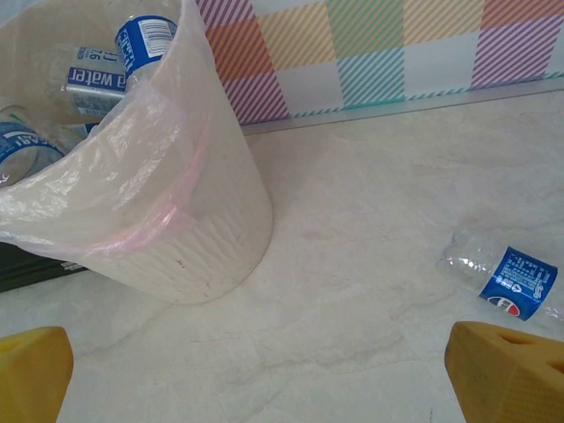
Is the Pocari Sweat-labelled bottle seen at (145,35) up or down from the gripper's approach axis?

Up.

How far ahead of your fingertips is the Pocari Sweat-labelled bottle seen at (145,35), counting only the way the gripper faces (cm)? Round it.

Around 25 cm.

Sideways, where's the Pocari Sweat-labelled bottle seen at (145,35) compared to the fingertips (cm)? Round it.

Left 9 cm.

